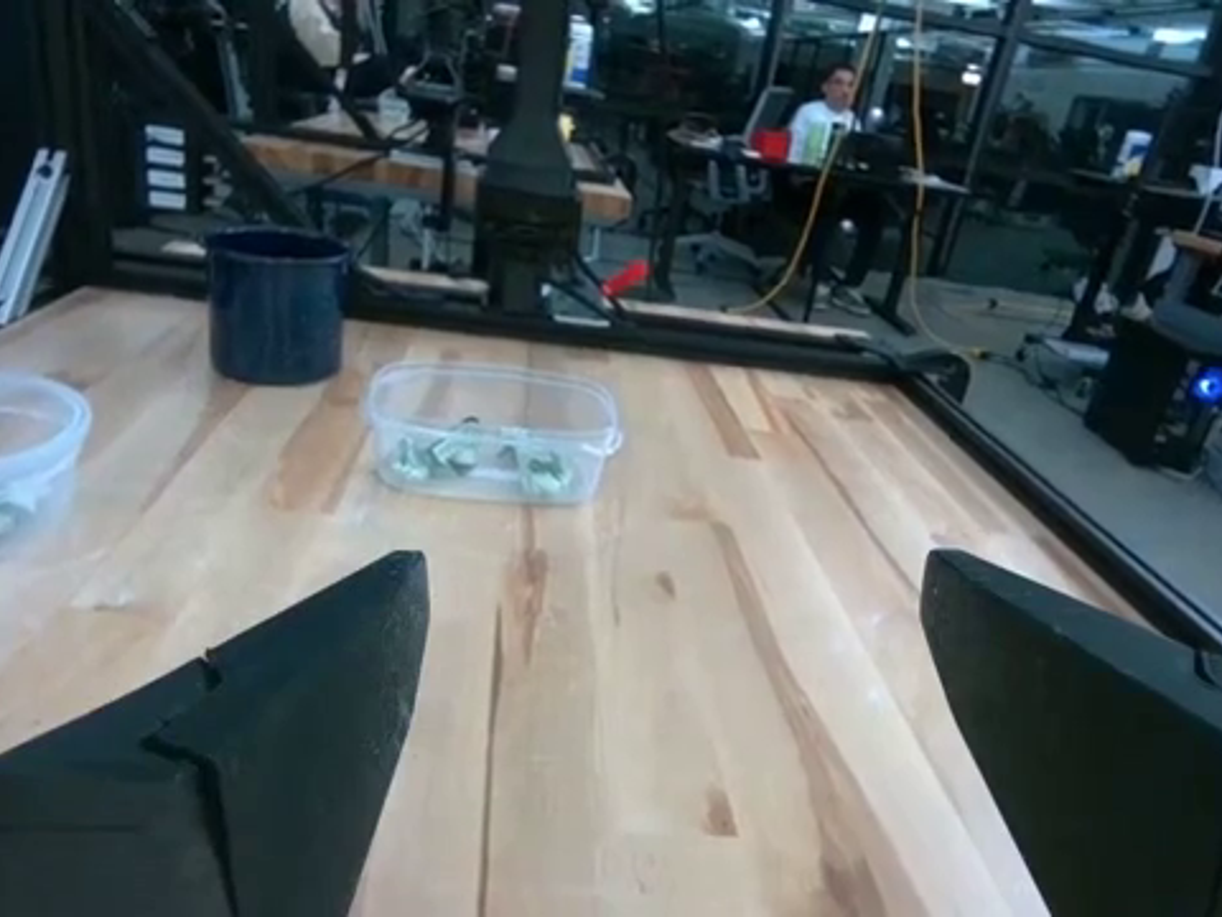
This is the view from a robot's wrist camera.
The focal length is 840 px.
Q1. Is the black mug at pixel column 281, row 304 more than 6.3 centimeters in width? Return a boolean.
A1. True

